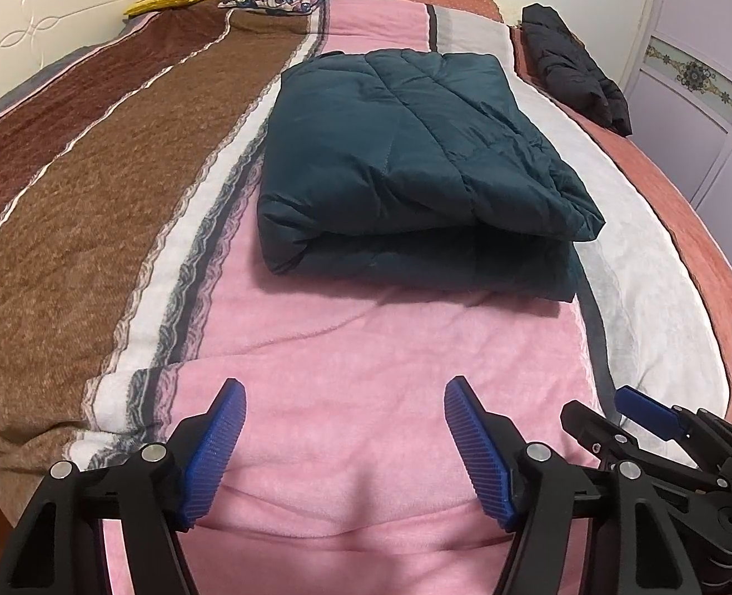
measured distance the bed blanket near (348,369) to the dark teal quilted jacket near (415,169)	0.14 m.
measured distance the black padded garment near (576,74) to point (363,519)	1.26 m.
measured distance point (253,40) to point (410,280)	1.00 m.
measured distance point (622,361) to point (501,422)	0.30 m.
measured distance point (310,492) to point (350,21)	1.29 m.
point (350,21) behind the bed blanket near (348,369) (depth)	0.67 m.
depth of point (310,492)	0.18 m.
